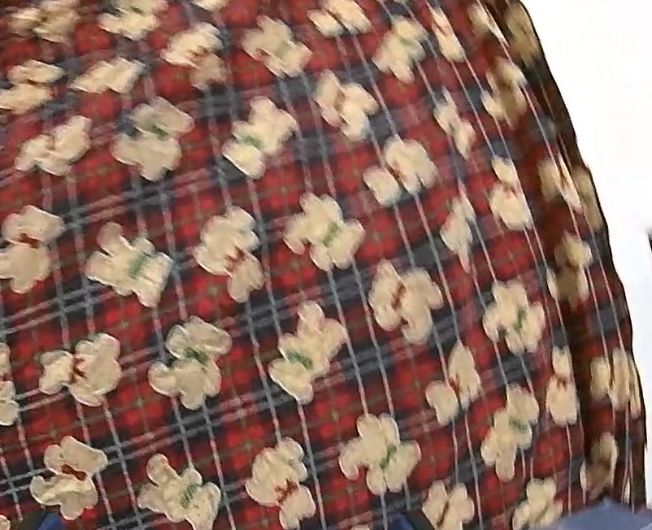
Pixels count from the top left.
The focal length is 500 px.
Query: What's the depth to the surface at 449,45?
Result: 568 millimeters
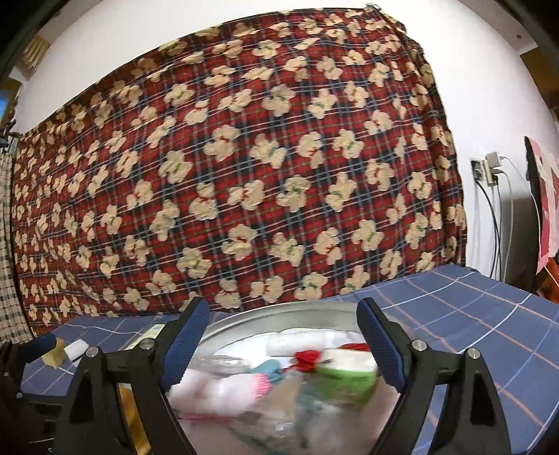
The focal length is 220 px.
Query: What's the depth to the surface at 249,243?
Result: 439 millimeters
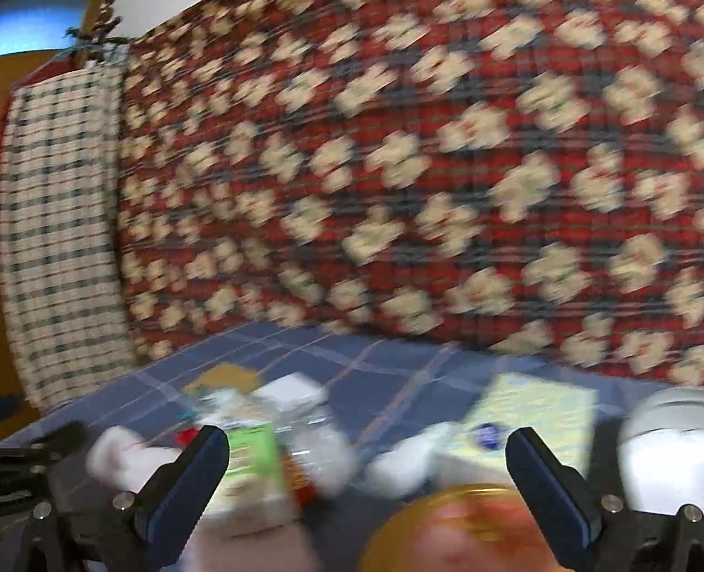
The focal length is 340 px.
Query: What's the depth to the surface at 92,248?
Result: 720 millimeters
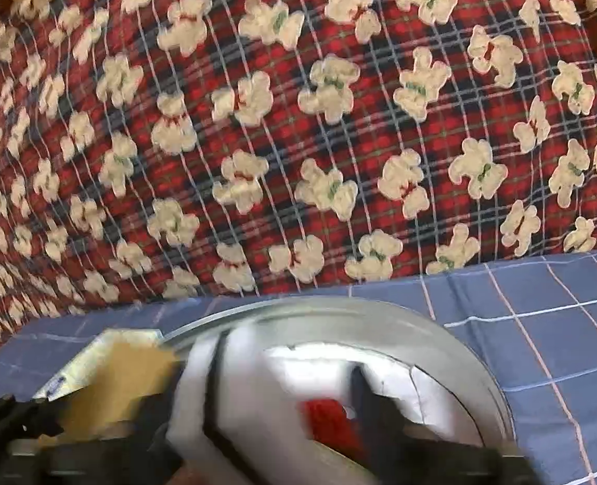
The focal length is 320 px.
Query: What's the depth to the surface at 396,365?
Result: 225 millimeters
